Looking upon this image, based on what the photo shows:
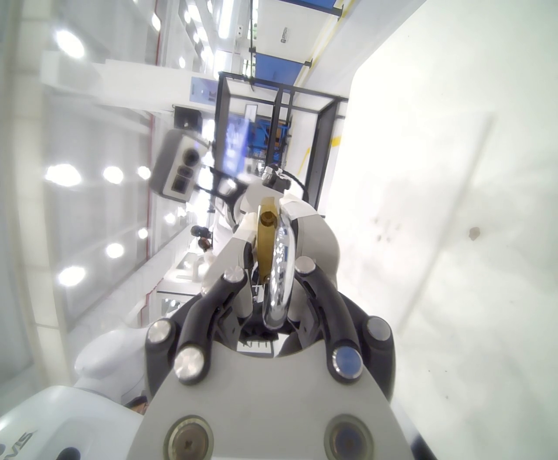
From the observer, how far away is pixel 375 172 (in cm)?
40.4

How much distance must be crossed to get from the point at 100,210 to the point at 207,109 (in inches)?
107.77

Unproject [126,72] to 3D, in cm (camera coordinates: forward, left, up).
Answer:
(324.4, 253.6, 245.6)

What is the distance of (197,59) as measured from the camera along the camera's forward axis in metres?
4.747

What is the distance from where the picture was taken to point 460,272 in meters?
0.220

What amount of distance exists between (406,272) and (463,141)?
0.181m

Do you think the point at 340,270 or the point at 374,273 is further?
the point at 340,270

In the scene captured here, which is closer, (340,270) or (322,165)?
(340,270)

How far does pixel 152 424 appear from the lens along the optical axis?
0.046m

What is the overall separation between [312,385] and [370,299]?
35.5 cm

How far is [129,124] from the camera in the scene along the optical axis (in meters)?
4.075

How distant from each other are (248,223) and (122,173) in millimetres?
5154

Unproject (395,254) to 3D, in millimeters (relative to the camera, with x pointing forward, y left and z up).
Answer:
(323, -180, -51)

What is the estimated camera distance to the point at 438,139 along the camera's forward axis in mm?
268

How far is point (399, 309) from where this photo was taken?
298mm

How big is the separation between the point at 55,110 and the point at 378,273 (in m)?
4.283

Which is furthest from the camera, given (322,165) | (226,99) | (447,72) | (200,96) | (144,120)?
(144,120)

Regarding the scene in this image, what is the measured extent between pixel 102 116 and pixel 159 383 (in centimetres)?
487.8

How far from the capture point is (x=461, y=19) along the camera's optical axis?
9.39 inches

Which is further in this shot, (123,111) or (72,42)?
(123,111)

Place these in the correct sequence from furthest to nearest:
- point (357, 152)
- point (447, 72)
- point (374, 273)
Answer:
1. point (357, 152)
2. point (374, 273)
3. point (447, 72)

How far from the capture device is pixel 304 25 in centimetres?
337.2

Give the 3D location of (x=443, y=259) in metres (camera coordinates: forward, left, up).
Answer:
(0.243, -0.195, -0.045)
